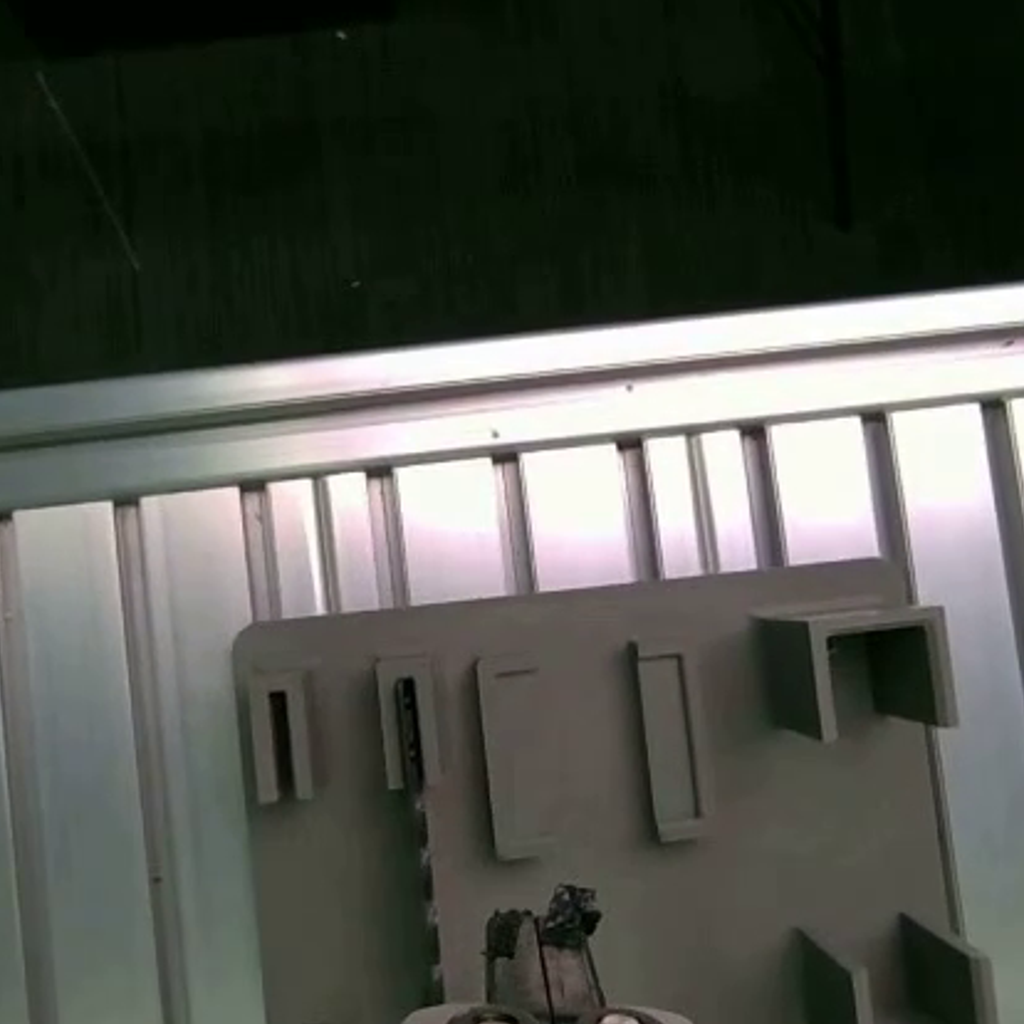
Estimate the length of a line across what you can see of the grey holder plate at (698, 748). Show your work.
True span ~ 20.9 cm
Edge pixels: (258, 892), (941, 820)
Apparent span = sqrt((941 - 258)**2 + (892 - 820)**2) = 687 px
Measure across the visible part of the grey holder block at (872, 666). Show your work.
True span ~ 5.0 cm
Edge pixels: (767, 679), (949, 658)
Apparent span = sqrt((949 - 767)**2 + (679 - 658)**2) = 183 px
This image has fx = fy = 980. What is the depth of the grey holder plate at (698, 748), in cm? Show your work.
Distance from the camera = focal length * true span / apparent span = 980 * 20.9 / 687 = 29.8 cm
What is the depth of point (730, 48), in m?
1.157
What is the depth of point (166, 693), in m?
0.299
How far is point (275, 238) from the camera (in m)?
1.120
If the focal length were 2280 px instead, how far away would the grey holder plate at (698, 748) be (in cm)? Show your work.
Distance from the camera = focal length * true span / apparent span = 2280 * 20.9 / 687 = 69.4 cm
